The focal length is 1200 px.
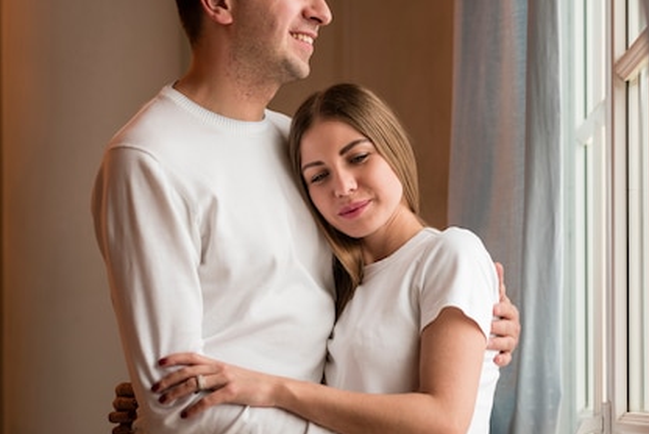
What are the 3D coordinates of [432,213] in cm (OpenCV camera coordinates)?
(31, -1, 336)

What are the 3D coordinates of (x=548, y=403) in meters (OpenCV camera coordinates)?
(0.41, 0.34, 2.15)

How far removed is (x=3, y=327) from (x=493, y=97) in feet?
6.58

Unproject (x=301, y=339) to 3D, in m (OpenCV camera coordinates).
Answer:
(-0.04, 0.20, 1.98)

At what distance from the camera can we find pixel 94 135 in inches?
155

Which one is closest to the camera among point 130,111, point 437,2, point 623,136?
point 623,136

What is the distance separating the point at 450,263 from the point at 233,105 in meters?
0.51

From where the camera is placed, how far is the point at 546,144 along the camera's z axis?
2.14 meters

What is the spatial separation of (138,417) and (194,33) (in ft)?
2.28

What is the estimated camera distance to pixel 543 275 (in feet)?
7.16

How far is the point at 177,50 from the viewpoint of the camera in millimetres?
4456

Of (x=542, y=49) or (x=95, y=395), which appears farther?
(x=95, y=395)

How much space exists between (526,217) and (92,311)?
209 centimetres

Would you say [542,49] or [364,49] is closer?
[542,49]

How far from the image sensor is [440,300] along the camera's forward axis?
1.85 meters

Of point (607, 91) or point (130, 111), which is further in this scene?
point (130, 111)

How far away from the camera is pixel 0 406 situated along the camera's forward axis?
12.6 ft

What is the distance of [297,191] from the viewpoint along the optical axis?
2.11m

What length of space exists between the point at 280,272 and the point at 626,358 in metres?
0.68

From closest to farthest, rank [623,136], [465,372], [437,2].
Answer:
[465,372] → [623,136] → [437,2]

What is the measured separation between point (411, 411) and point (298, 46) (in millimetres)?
720

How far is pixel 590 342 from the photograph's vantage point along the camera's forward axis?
2.57m

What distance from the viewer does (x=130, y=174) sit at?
6.25 feet
